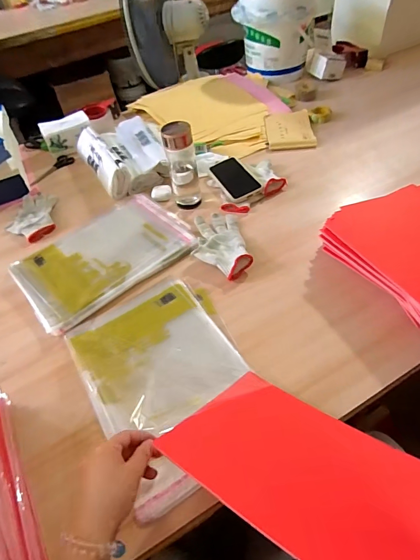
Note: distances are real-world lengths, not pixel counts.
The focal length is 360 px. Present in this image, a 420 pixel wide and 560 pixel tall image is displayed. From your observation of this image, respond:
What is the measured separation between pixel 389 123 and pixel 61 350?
1023mm

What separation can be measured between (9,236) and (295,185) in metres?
0.703

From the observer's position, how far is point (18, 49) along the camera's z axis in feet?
6.771

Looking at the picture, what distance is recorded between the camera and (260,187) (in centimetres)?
85.3

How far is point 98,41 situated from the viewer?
2.213m

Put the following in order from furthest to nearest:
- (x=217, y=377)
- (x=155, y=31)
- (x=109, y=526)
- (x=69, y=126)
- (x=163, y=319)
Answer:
(x=155, y=31)
(x=69, y=126)
(x=163, y=319)
(x=217, y=377)
(x=109, y=526)

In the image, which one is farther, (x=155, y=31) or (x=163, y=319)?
(x=155, y=31)

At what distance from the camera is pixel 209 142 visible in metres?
1.036

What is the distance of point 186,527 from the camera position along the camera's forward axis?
0.439 meters

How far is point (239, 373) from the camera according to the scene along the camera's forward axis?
54.4cm

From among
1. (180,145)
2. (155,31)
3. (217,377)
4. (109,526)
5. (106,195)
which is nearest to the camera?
(109,526)

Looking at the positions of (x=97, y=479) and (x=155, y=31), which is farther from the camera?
(x=155, y=31)

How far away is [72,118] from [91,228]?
1.565ft

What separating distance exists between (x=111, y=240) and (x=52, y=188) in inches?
12.44

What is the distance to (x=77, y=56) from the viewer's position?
2.207 m

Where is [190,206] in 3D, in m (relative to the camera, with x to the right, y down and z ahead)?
(-0.048, -0.178, 0.865)

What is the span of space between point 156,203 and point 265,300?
0.380 meters

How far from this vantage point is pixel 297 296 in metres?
0.653

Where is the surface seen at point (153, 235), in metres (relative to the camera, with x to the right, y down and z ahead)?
(-0.124, -0.099, 0.787)

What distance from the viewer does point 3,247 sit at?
836mm

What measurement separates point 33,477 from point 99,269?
38.7 centimetres

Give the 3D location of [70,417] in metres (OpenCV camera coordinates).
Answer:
(-0.216, 0.213, 0.553)

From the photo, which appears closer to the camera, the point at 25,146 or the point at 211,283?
the point at 211,283
